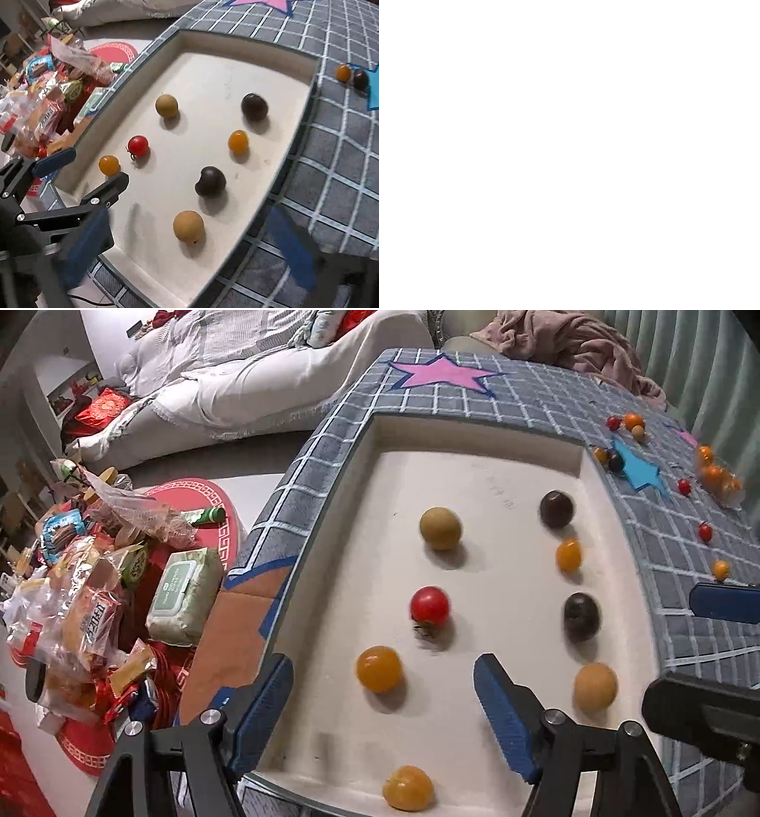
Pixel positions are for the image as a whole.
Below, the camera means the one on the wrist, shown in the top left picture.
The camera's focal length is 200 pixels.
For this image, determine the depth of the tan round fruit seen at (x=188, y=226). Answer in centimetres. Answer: The depth is 15 centimetres.
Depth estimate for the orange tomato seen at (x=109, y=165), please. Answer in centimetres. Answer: About 21 centimetres from the camera.
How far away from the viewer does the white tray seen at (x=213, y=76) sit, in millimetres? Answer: The depth is 240 millimetres.
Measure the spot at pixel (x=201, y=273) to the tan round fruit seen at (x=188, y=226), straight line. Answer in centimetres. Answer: Somewhere around 5 centimetres.
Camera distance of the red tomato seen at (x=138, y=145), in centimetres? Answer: 20 centimetres or so.
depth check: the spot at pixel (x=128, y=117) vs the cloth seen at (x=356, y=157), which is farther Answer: The spot at pixel (x=128, y=117), it's more distant.
